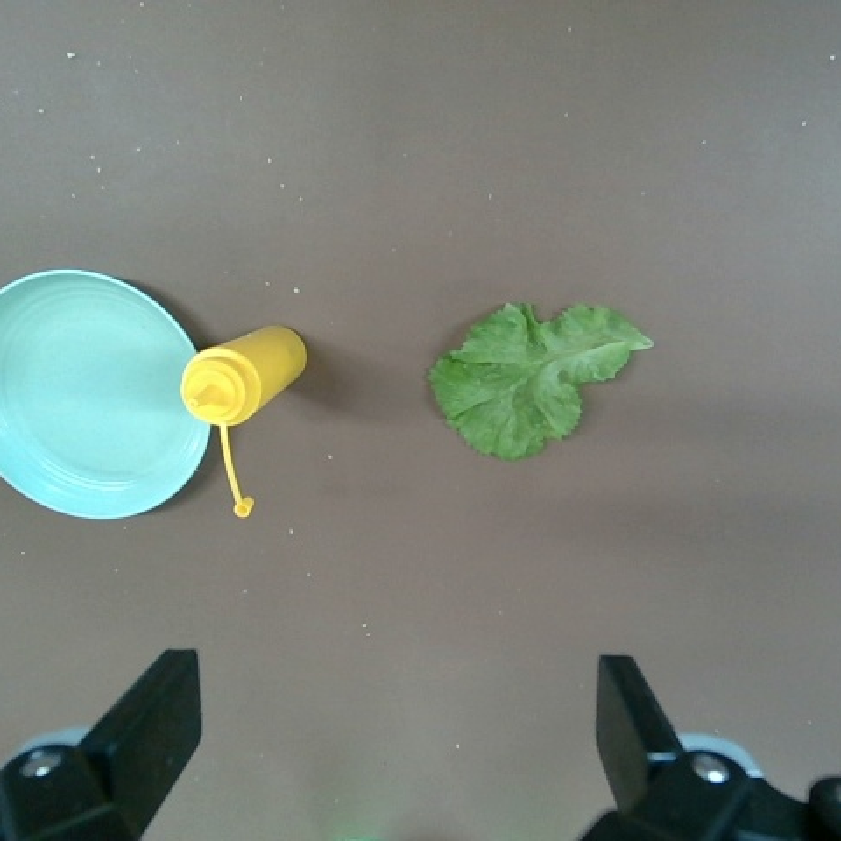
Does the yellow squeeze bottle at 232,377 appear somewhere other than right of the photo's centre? yes
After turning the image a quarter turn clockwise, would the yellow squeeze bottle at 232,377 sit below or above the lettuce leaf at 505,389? above
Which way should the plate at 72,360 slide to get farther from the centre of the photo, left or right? left
